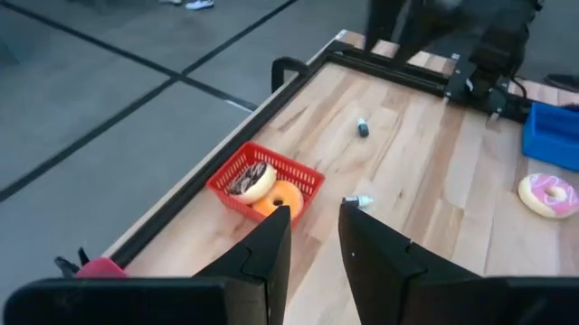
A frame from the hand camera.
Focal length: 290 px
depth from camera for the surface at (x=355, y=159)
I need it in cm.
About 56cm

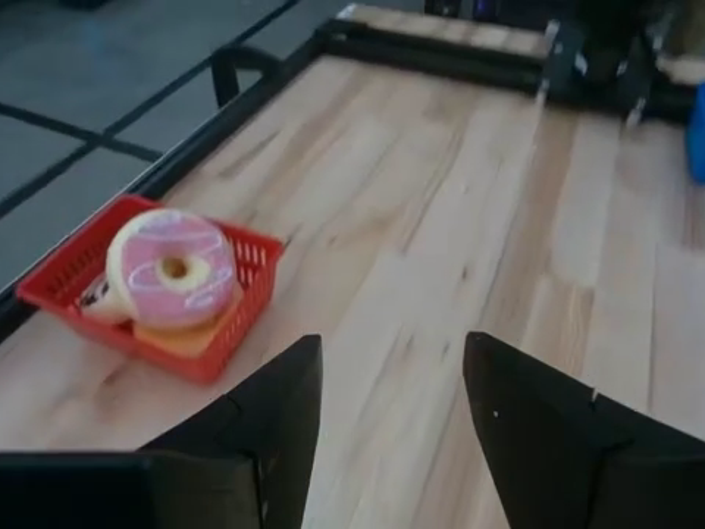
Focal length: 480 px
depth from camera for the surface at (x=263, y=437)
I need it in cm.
About 6cm

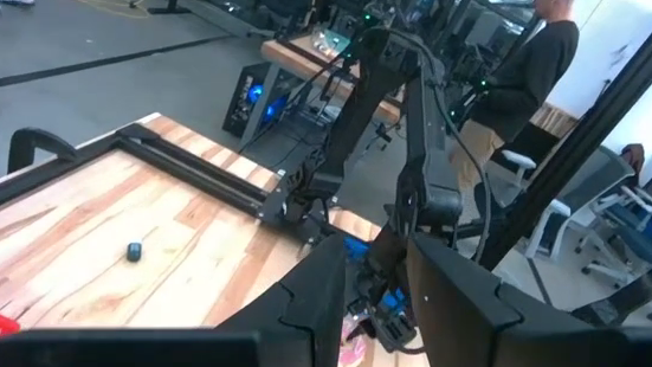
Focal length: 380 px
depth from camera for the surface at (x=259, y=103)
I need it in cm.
About 214cm

